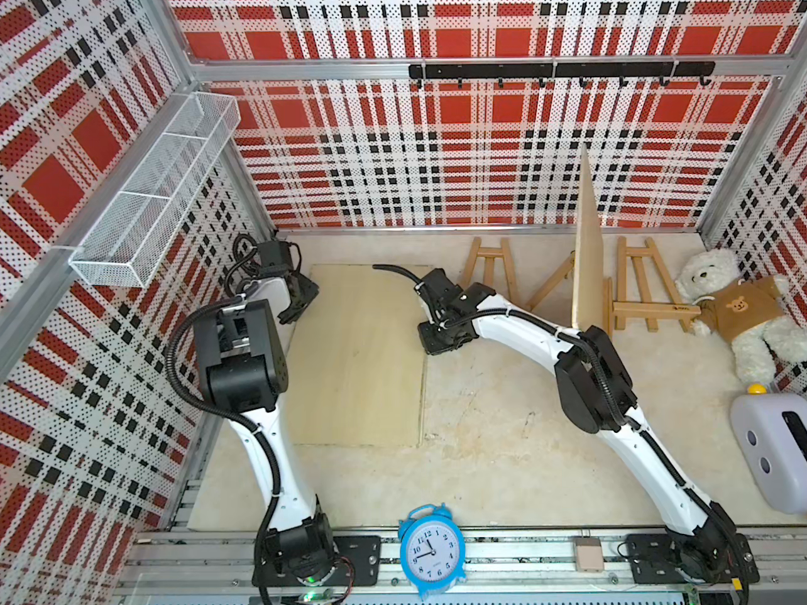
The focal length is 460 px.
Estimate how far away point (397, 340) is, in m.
1.00
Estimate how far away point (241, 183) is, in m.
1.11
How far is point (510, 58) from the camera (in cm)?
92.4
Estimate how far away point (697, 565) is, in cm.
64.7
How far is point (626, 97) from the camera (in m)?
0.99
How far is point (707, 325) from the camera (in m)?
1.00
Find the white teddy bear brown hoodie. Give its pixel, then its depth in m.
(748, 313), 0.969 m
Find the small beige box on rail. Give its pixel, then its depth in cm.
(587, 551), 74.7 cm
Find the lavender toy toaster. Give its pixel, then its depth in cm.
(787, 449), 77.3 cm
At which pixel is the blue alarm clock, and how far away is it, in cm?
(432, 542), 74.7 cm
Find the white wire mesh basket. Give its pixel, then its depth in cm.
(126, 247), 69.2 cm
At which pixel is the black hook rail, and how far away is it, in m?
(498, 70), 0.895 m
